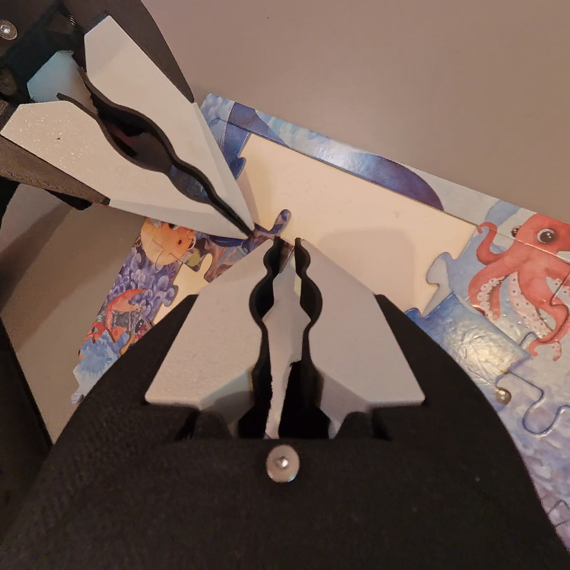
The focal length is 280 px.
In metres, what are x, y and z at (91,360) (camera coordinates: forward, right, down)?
(0.215, -0.144, 0.055)

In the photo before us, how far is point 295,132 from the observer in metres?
0.16

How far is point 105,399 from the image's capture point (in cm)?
6.5

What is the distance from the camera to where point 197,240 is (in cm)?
18.3

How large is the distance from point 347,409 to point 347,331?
0.068 ft

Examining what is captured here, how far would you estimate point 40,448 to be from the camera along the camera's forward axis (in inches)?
8.83

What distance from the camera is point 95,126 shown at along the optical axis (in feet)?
0.36

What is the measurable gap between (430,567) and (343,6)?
0.23 meters

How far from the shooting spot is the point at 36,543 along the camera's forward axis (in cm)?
4.6

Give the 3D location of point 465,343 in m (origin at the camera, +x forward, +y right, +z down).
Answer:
(0.120, 0.075, 0.024)

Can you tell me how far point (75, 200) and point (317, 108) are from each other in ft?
0.45

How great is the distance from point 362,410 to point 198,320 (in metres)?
0.05

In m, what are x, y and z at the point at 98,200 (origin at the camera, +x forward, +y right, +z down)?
(0.117, -0.078, -0.036)

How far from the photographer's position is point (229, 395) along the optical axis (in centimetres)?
6.8

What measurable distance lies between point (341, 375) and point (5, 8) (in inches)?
6.41

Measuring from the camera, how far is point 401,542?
0.04m

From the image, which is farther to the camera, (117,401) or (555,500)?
(555,500)

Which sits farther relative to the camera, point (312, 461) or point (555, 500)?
point (555, 500)

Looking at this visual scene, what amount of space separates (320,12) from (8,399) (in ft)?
1.18

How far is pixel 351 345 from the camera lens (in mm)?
78
